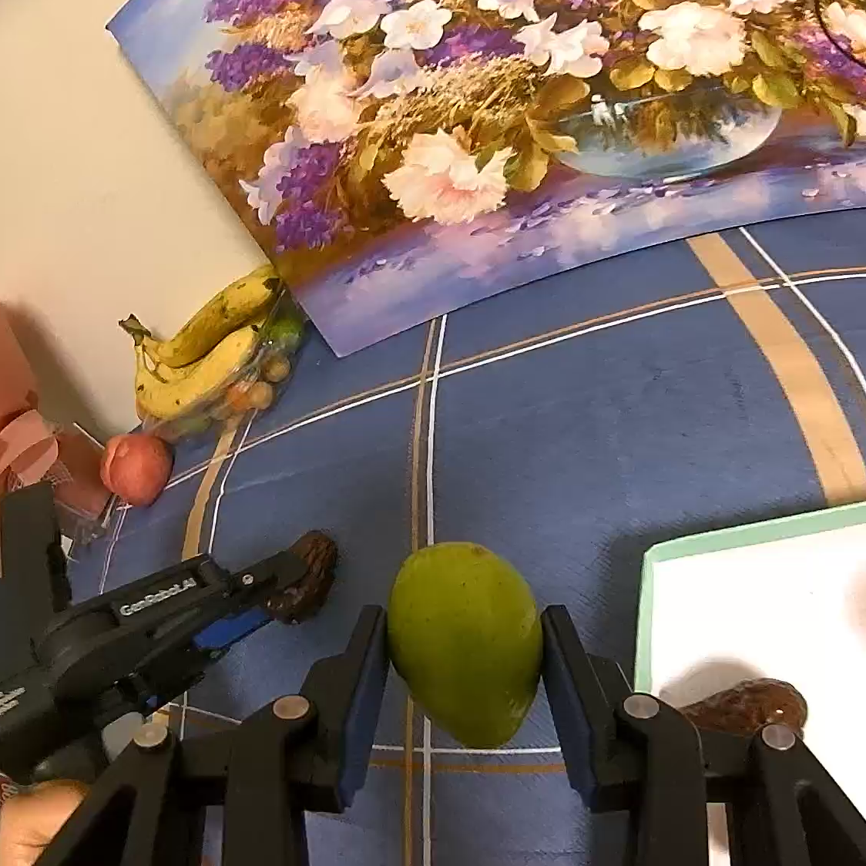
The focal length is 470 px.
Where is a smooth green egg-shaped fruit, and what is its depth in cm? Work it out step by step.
Location: (463, 615)
Endpoints: (389, 645), (542, 645)
Size in the image = 542 − 389 = 153 px
Actual size ≈ 3.5 cm
Depth = focal length × actual size ÷ size in the image = 470 × 3.5 ÷ 153 = 10.8 cm
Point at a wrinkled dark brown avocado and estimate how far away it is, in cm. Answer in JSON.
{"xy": [759, 703], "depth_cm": 11.6}
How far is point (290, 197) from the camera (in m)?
0.269
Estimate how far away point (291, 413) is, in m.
0.363
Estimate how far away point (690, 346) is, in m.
0.219
